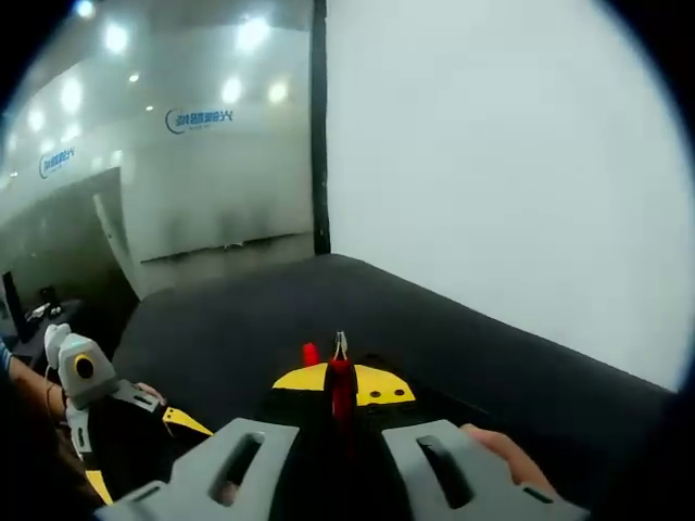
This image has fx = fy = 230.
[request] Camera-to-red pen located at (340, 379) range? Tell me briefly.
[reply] 11.2cm from the camera.
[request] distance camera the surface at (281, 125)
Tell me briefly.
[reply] It's roughly 68.8cm from the lens.
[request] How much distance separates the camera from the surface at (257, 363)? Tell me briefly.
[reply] Roughly 28.9cm from the viewpoint.
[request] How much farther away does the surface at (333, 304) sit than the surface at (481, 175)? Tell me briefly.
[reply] Around 11.5cm deeper.
